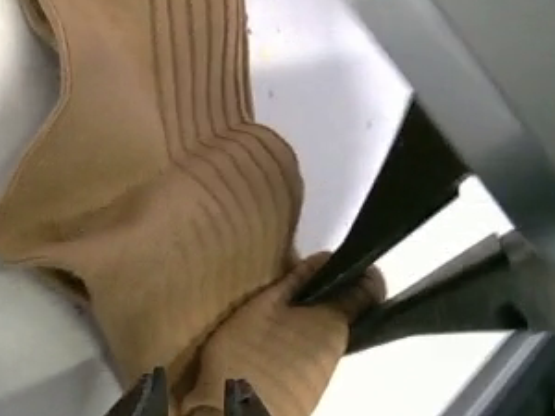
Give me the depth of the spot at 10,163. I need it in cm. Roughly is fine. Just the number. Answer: 16
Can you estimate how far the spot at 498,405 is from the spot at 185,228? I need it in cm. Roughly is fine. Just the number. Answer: 27
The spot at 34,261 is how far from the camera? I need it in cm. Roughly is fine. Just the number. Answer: 14
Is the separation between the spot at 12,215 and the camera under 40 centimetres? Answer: yes
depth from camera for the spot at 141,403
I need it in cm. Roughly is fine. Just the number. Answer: 12
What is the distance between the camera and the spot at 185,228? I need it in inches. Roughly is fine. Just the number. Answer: 7
